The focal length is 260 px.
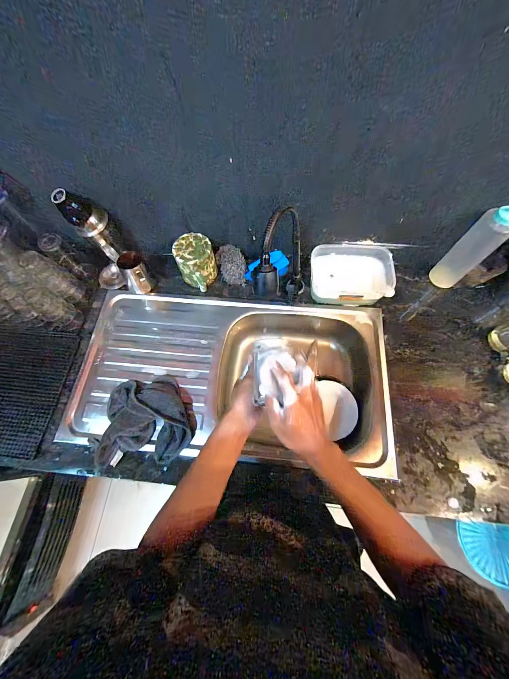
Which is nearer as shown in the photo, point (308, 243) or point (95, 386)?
point (95, 386)

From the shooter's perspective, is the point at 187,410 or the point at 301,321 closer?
the point at 187,410

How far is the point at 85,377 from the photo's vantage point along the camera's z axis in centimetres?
62.8

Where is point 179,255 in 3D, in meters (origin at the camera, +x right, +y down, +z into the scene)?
(-0.188, -0.213, 0.651)

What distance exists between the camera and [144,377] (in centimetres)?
61.9

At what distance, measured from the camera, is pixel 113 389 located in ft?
2.021

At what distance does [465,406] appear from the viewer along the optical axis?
590 millimetres

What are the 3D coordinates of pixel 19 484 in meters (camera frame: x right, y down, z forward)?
(-0.981, 0.608, 1.077)

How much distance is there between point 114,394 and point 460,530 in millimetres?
1362

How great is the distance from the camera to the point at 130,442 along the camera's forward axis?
0.564 m

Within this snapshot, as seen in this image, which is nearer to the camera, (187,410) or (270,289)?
(187,410)

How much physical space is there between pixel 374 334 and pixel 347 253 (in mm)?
224

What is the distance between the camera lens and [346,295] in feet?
2.107

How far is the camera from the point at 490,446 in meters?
0.555

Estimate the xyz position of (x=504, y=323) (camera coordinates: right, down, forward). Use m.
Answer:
(0.604, -0.040, 0.621)

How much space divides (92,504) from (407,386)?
1.487 m

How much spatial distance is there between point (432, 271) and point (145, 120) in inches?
31.23

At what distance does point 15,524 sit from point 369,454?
133.1 centimetres

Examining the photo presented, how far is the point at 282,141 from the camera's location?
0.572m

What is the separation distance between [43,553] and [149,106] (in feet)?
5.176

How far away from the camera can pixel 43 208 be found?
25.94 inches
